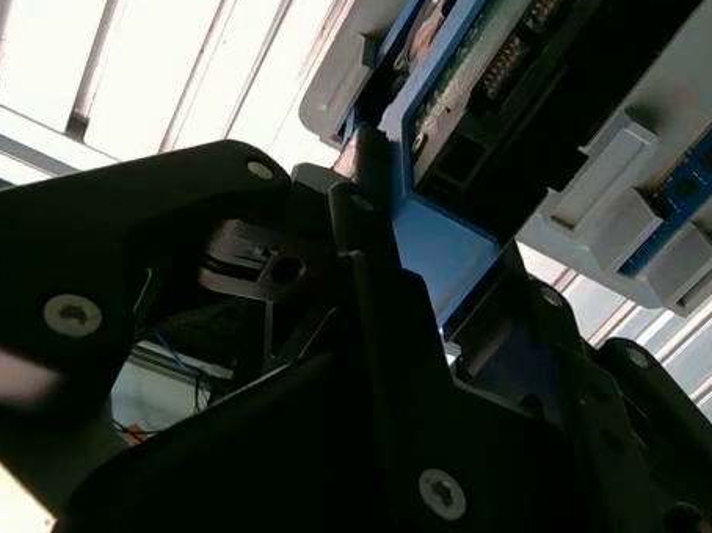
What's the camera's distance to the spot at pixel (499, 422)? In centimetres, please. I'd estimate 8.5 cm.
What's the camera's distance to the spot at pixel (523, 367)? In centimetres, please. I'd estimate 10.7 cm.
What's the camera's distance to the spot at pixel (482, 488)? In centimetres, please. I'd estimate 6.8 cm.
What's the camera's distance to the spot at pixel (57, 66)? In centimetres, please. I'd estimate 25.9 cm.
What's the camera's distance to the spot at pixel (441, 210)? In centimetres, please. I'd estimate 12.0 cm.
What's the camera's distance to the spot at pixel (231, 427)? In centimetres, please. I'd estimate 7.0 cm.
